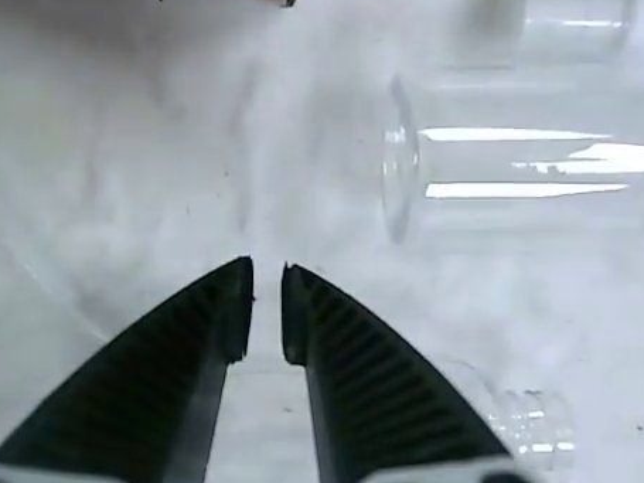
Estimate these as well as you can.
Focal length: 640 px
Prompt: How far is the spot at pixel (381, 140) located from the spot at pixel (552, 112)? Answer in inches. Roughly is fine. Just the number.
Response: 2

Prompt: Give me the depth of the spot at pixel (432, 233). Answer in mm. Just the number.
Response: 173

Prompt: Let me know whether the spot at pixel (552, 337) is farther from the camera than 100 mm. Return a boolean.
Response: true

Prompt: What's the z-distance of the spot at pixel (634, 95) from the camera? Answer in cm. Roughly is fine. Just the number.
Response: 17

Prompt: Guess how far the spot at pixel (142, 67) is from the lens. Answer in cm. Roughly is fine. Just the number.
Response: 16

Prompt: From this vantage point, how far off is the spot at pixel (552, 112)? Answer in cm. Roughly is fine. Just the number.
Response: 17

